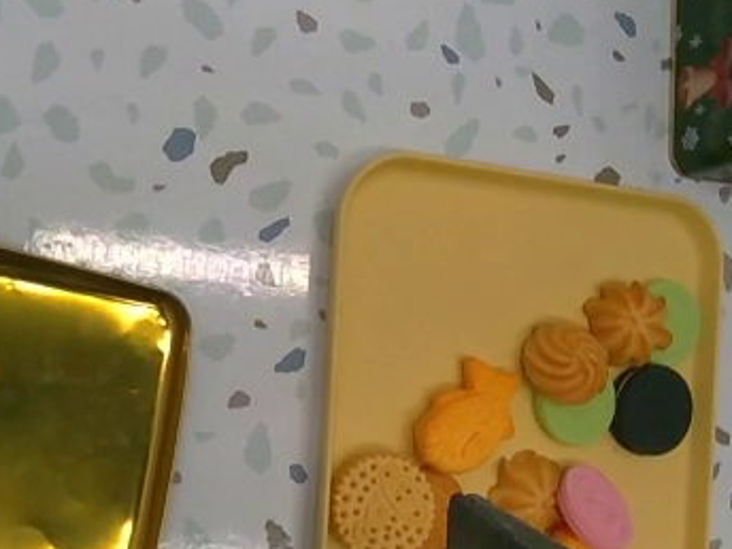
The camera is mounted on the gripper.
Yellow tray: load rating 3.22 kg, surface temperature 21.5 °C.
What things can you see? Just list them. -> Yellow tray, cookie-like pieces, shiny gold tray or lid, dark green patterned item, speckled surface
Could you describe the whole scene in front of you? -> A yellow tray with rounded corners sits on a white surface speckled with green, blue and brown flecks, holding a group of cookie-like pieces in tan, orange, green, pink and black. A shiny gold tray or lid is partly in view on the left, and the corner of a dark green patterned item shows at the top right. A dark object pokes into view at the bottom edge.
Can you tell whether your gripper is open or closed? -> No, it isn't clear
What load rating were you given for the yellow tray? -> 3.22 kg
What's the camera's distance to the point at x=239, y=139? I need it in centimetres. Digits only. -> 36.0
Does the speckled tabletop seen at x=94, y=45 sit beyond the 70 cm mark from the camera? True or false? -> False.
